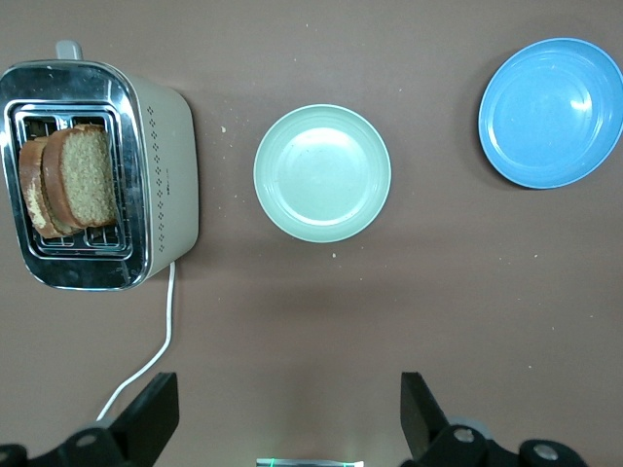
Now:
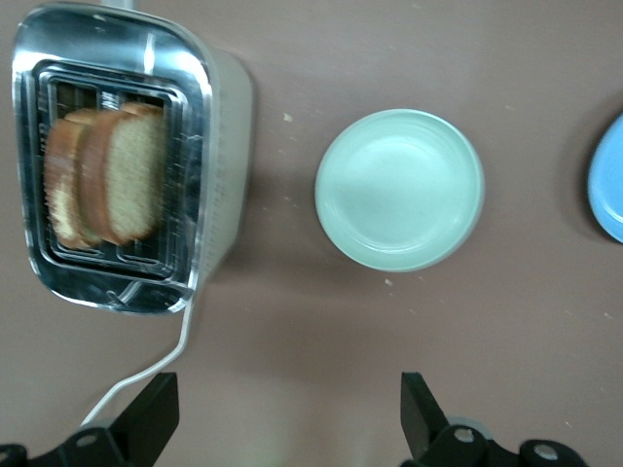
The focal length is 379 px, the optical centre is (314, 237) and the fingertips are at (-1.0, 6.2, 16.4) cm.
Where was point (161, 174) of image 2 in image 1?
[111, 174]
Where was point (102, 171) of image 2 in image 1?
[60, 171]
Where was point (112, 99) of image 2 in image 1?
[67, 124]
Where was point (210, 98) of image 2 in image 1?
[139, 112]
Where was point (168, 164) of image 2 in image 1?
[114, 166]
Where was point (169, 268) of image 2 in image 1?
[128, 248]
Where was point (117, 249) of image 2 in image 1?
[85, 238]
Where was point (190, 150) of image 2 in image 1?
[128, 152]
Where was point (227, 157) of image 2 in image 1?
[166, 159]
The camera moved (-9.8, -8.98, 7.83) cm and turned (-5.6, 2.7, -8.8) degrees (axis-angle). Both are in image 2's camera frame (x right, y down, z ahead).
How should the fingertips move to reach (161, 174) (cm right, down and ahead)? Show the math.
Same point in image 1: (111, 174)
Lens distortion: small
Without the rotation = (111, 174) rotated by (5.6, -2.7, 8.8) degrees = (98, 99)
Shift in y = 99 - 174 = -75 px
Pixels from centre = 99 - 237 = -138 px
Depth = (focal length · move down - pixels from centre · move ahead) / shift = (379 · (-8.98) - (-138) · 7.83) / (-75) = (-3403.42 - (-1080.54)) / (-75) = -2322.88 / (-75) = 31.0 cm
Right of the camera = (x - centre x) · depth / focal length = (161 - 314) · 31.0 / 379 = -12.5 cm
Down from the camera = (y - centre y) · depth / focal length = (174 - 237) · 31.0 / 379 = -5.2 cm
From the fingertips = (right, down, depth) - fingertips = (-12.5, -5.2, 31.0) - (-1.0, 6.2, 16.4) = (-11.5, -11.4, 14.6) cm
Would closing now pinch that exact spot? no
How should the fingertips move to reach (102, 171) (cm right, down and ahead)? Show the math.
Same point in image 1: (60, 171)
Lens distortion: small
Without the rotation = (60, 171) rotated by (5.6, -2.7, 8.8) degrees = (43, 87)
Shift in y = 87 - 171 = -84 px
Pixels from centre = 87 - 237 = -150 px
Depth = (focal length · move down - pixels from centre · move ahead) / shift = (379 · (-8.98) - (-150) · 7.83) / (-84) = (-3403.42 - (-1174.5)) / (-84) = -2228.92 / (-84) = 26.5 cm
Right of the camera ≈ -15.0 cm
Down from the camera ≈ -4.7 cm
From the fingertips = (right, down, depth) - fingertips = (-15.0, -4.7, 26.5) - (-1.0, 6.2, 16.4) = (-14.0, -10.9, 10.1) cm
Would closing now pinch that exact spot? no
